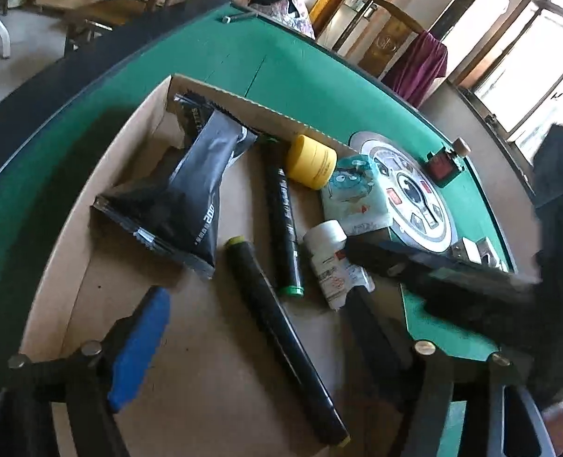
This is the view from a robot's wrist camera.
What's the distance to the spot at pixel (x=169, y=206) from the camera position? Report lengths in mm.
Approx. 143 mm.
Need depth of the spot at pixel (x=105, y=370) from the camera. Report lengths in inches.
Approx. 2.5 in.
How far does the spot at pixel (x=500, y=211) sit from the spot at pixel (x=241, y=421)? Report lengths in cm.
Approx. 157.0 cm.
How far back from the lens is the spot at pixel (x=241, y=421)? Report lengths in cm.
Approx. 12.7 cm.
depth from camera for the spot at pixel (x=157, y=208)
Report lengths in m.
Approx. 0.141 m.
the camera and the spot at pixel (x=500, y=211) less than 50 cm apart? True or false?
False.
